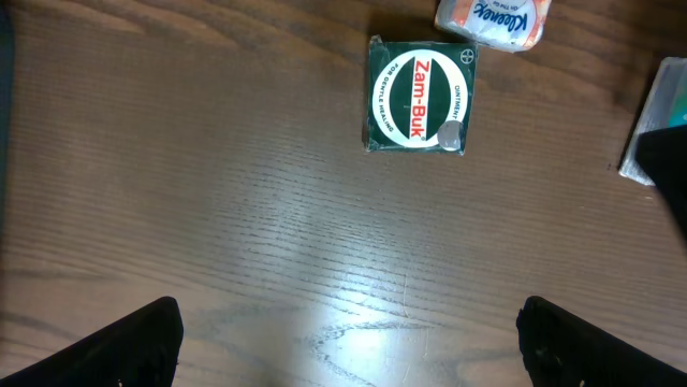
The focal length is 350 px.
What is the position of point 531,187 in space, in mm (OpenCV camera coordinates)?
(128, -5, 238)

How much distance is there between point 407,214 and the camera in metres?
0.247

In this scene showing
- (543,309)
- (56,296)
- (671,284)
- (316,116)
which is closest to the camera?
(543,309)

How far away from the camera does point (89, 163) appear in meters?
0.244

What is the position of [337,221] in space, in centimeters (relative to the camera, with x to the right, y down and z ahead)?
(-0.6, 2.0, 25.0)

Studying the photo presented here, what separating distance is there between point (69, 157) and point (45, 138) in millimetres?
19

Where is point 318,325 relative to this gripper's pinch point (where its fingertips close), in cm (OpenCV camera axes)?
(-2.1, 6.9, 17.9)

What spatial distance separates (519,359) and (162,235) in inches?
11.57

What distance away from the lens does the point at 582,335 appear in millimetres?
70

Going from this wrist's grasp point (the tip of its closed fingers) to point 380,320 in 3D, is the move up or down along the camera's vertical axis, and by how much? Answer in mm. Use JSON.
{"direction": "down", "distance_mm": 65}

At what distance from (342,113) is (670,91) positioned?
0.207 m

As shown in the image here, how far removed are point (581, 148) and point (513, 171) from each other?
46mm

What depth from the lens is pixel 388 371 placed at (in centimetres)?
28.4

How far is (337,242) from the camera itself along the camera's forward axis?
0.254 metres

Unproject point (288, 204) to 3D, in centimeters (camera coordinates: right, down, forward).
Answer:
(-4.1, 0.7, 24.8)

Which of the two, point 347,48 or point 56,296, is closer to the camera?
point 347,48

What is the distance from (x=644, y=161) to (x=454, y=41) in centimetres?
12.3

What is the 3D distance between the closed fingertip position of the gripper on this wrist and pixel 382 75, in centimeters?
14.6

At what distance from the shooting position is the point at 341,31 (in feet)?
0.705

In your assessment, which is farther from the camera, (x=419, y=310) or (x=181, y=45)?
(x=419, y=310)

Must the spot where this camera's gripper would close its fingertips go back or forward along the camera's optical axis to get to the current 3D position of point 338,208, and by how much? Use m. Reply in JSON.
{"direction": "forward", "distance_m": 0.152}

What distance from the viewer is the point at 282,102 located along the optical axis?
8.98 inches

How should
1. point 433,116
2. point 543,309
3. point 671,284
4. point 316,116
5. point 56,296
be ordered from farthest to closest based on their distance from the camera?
point 56,296
point 671,284
point 316,116
point 433,116
point 543,309

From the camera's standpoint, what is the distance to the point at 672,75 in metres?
0.215

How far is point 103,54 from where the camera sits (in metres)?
0.223

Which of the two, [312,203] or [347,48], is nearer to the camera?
[347,48]

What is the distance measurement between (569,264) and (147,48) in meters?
0.327
